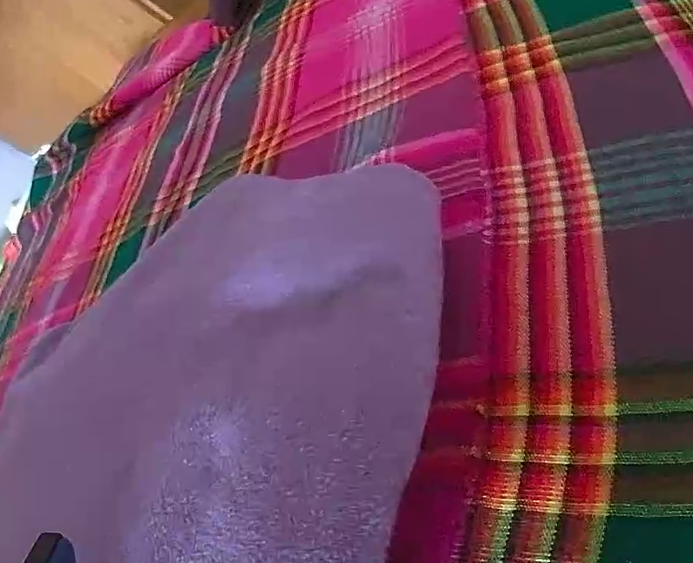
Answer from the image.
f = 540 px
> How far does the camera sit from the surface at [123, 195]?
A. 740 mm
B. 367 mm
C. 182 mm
B
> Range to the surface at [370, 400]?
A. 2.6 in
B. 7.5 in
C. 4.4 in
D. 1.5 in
C
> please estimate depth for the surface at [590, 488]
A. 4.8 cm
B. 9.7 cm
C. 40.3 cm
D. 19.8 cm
B
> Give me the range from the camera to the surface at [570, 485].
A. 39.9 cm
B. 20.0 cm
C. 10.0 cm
C
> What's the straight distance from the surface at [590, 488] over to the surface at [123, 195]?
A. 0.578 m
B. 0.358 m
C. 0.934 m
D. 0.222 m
B
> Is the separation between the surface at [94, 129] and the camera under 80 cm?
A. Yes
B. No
A
